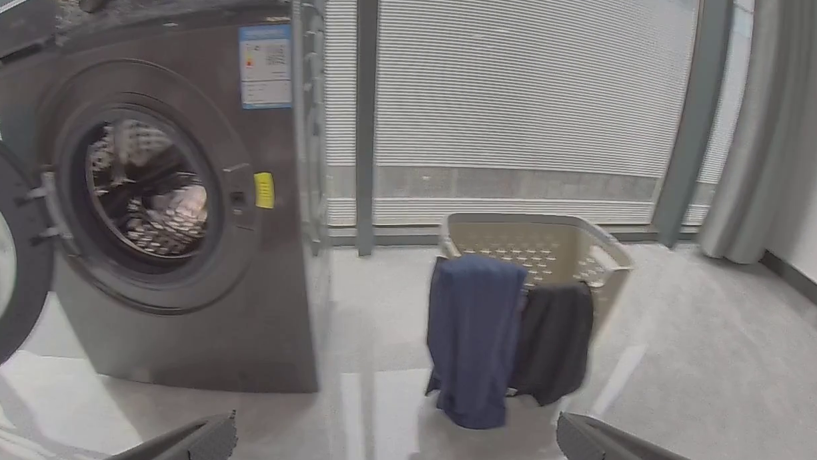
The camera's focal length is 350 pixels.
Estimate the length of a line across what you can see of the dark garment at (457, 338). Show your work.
True size: about 16.3 cm
Edges: (426, 334), (516, 347)
Size in pixels = sqrt((516 - 426)^2 + (347 - 334)^2) = 91 px
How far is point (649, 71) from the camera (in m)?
1.202
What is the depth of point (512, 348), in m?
0.594
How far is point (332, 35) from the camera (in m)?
1.029
